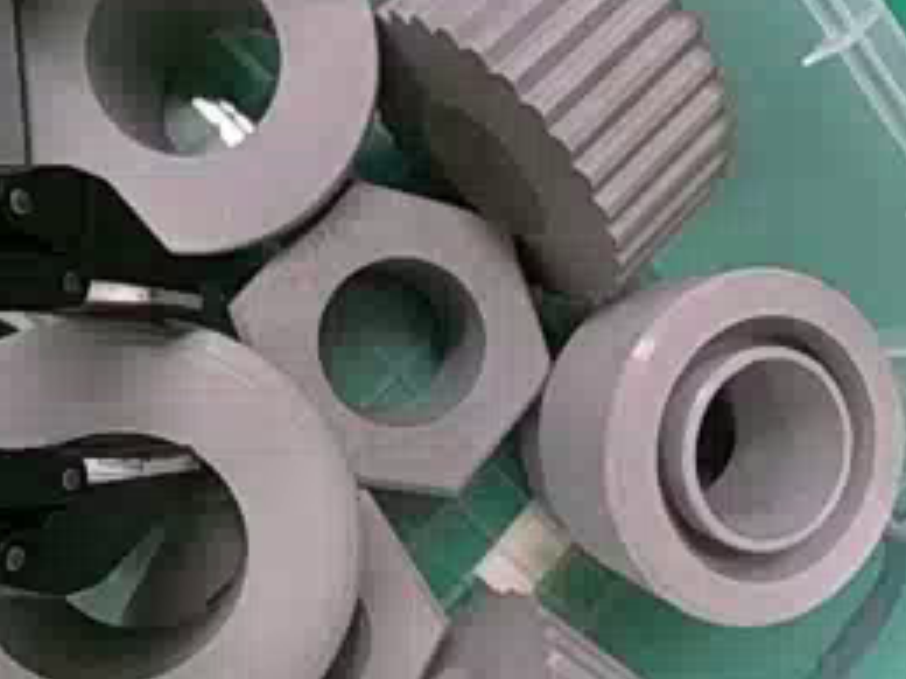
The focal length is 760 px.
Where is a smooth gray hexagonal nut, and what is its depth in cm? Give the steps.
Position in the image: (421, 449)
Edge pixels: (315, 228), (506, 437)
Apparent size = sqrt((506 - 315)^2 + (437 - 228)^2) = 283 px
Physical size ≈ 8.3 cm
Distance from the camera = focal length * physical size / apparent size = 760 * 8.3 / 283 = 22.3 cm
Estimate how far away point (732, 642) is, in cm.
25.8
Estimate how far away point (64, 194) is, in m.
0.122
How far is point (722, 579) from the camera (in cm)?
20.0
